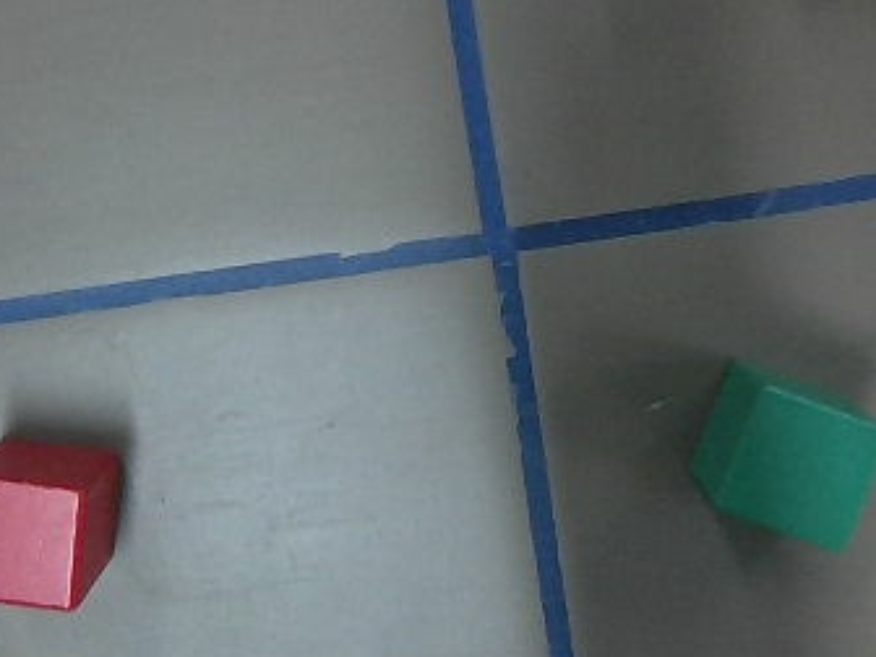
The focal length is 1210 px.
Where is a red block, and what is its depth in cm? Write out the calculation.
Location: (35, 504)
Endpoints: (27, 603), (43, 445)
Apparent span = √((43 - 27)² + (603 - 445)²) = 159 px
Physical span ≈ 6.2 cm
Depth = focal length × physical span / apparent span = 1210 × 6.2 / 159 = 47.2 cm
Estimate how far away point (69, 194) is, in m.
0.48
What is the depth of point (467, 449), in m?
0.48
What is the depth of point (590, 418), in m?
0.48
